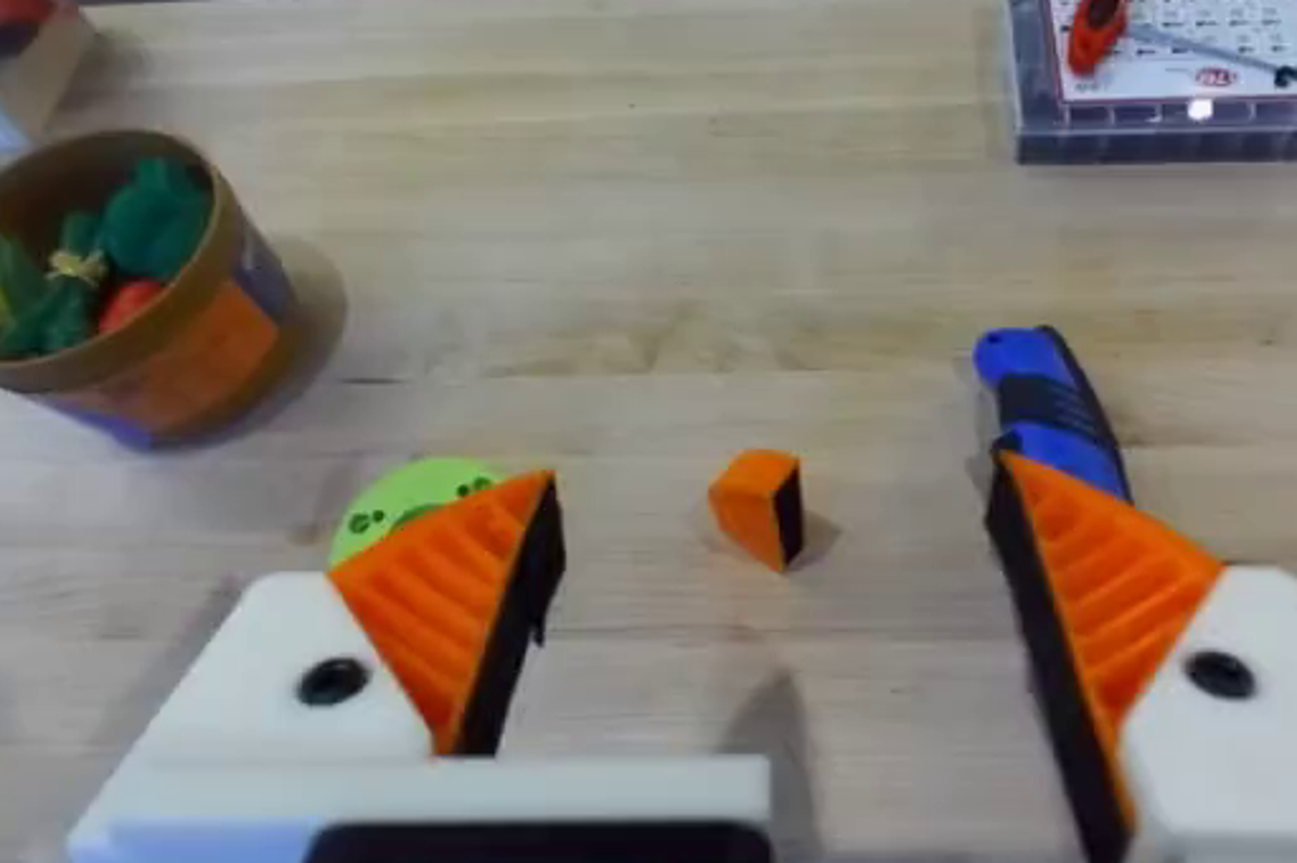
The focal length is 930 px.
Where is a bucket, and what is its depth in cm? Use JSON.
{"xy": [166, 379], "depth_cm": 42.6}
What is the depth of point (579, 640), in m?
0.415
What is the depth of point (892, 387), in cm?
46.5
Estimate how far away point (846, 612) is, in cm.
41.2
